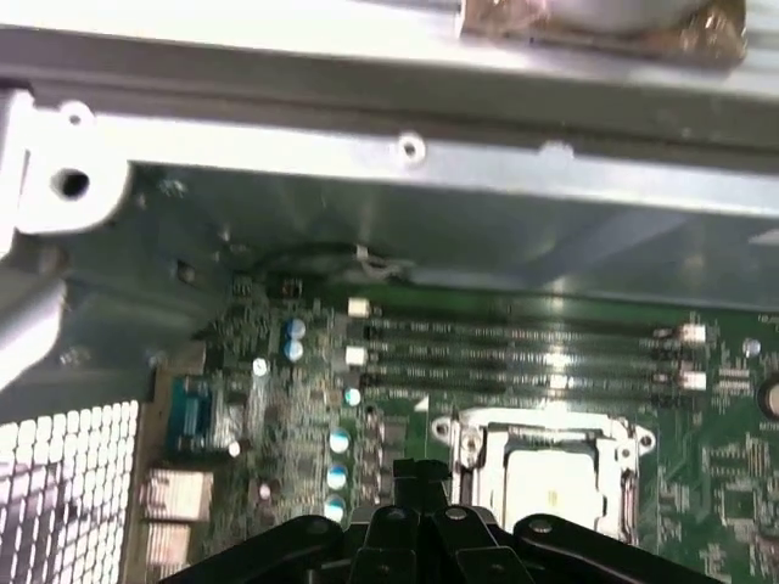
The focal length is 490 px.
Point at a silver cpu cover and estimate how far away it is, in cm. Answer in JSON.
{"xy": [523, 462], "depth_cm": 20.8}
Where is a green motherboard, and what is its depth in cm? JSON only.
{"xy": [358, 377], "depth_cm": 19.8}
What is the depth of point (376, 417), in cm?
21.4
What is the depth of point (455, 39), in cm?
26.7
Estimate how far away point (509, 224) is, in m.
0.138
